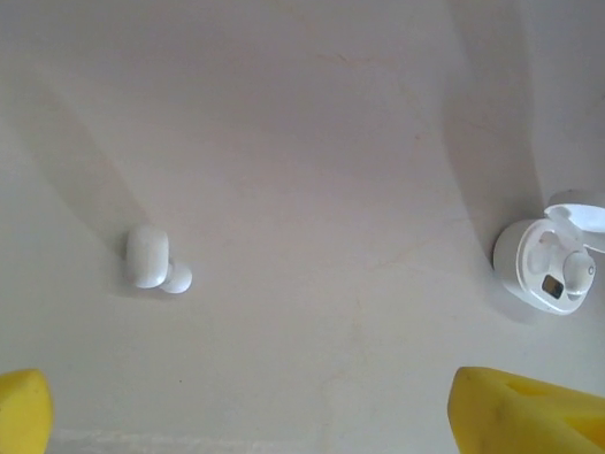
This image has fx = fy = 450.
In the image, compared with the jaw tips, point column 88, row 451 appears lower.
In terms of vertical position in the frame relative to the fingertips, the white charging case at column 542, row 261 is further up.
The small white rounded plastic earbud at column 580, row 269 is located 8.2 in from the end effector's fingertips.
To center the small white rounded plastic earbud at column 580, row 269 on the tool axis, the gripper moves 6.5 in right and 1.7 in down.
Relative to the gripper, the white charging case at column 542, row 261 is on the right.
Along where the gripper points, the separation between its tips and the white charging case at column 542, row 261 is 4.7 in.
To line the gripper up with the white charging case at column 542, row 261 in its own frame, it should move 5.6 in right and 1.5 in down.
